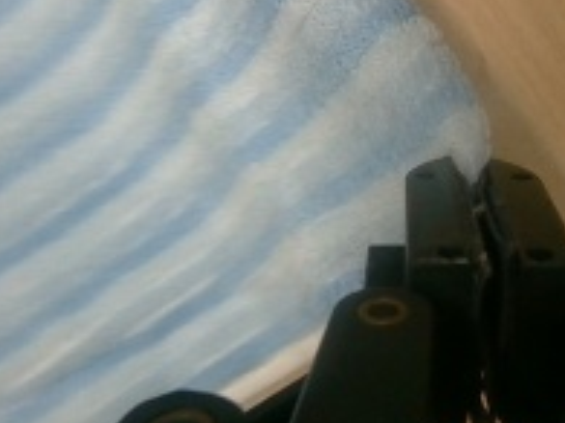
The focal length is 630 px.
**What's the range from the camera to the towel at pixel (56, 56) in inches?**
7.2 inches

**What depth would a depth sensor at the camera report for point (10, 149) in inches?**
7.2 inches

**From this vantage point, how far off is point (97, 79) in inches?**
7.1 inches

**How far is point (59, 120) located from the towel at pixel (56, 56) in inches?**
0.7 inches

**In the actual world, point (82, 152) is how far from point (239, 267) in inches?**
2.0 inches

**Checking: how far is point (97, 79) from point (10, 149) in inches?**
1.1 inches

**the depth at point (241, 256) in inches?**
6.9 inches

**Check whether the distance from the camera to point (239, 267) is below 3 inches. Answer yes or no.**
No

